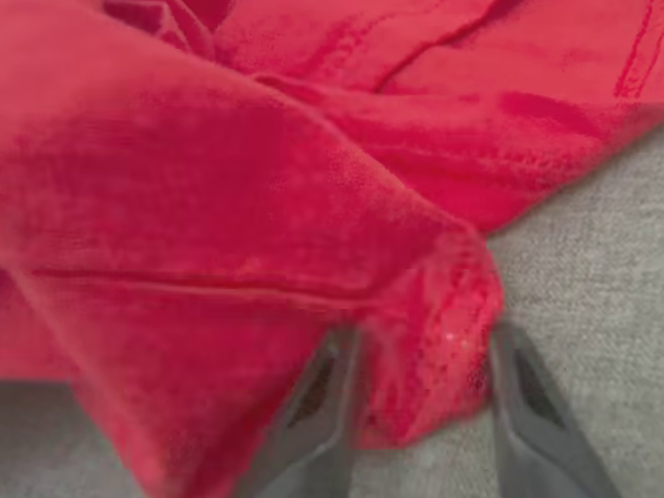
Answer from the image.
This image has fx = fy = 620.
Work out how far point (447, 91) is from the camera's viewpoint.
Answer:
Relative to the camera, point (447, 91) sits at a depth of 13.6cm.
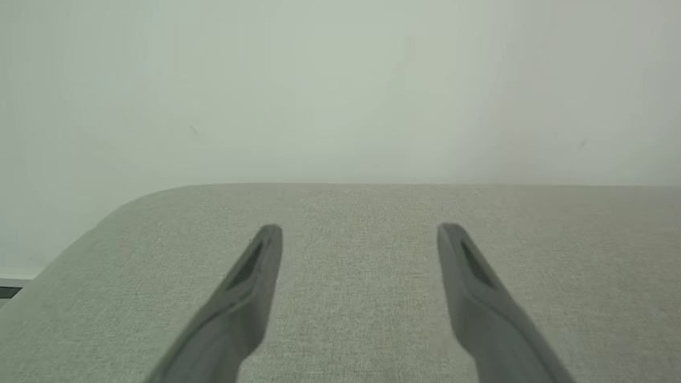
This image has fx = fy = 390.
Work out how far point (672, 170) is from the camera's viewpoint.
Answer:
Relative to the camera, point (672, 170) sits at a depth of 58.1cm.
